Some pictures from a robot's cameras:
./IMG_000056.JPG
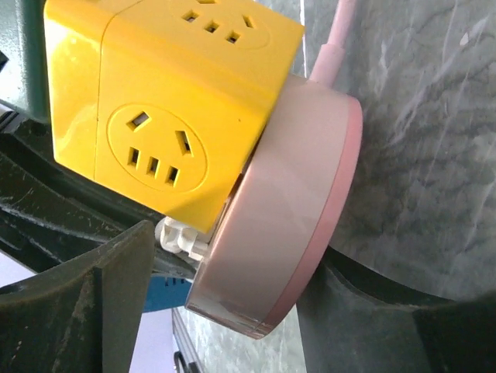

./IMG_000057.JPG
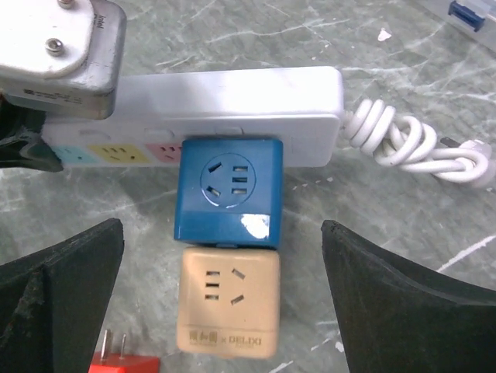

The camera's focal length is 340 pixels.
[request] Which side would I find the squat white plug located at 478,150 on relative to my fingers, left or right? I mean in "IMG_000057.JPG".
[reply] right
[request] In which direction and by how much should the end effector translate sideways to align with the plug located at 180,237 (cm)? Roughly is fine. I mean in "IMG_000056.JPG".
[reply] 2 cm to the left
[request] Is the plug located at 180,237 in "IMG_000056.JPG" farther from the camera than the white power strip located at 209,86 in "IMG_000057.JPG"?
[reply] no
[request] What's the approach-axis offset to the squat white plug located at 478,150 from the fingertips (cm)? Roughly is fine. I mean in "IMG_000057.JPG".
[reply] about 8 cm
